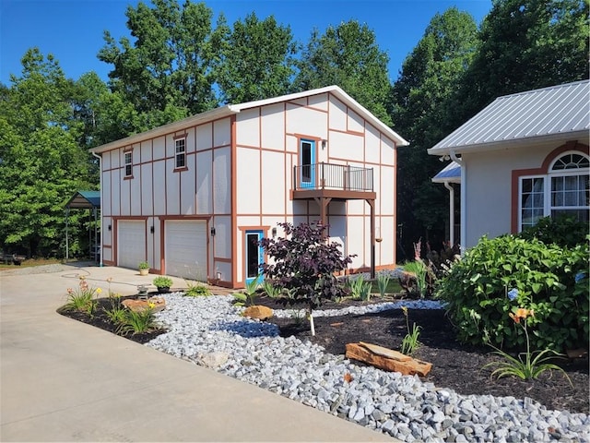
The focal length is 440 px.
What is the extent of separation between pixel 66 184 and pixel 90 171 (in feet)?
12.0

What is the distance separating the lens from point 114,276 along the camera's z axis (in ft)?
55.2

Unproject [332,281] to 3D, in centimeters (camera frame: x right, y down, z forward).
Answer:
(57, 92, 671)

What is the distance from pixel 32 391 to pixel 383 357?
4.00m

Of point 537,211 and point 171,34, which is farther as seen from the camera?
point 171,34

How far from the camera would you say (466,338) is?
5.62m

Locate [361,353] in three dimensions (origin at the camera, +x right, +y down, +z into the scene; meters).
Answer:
(0.83, 1.65, 5.51)

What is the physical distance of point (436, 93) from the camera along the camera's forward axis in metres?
27.2

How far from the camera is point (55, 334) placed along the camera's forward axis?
773cm

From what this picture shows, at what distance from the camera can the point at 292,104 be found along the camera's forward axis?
51.0 ft

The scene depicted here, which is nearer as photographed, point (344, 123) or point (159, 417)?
point (159, 417)

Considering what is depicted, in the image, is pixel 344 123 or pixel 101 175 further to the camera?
pixel 101 175

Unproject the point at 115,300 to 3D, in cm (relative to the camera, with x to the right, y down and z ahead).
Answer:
(-429, 189, 1059)

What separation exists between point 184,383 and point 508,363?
12.1 ft

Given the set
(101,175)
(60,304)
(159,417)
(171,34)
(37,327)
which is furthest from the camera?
(171,34)

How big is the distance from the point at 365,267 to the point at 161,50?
21101 millimetres

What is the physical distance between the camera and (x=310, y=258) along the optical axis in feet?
21.5

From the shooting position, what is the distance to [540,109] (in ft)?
32.1

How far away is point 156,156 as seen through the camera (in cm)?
1759

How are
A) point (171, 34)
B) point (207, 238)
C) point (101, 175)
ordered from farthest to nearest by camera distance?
1. point (171, 34)
2. point (101, 175)
3. point (207, 238)

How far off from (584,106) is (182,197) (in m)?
12.3

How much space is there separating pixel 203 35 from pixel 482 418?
106ft

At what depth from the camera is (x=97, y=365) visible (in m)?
5.89
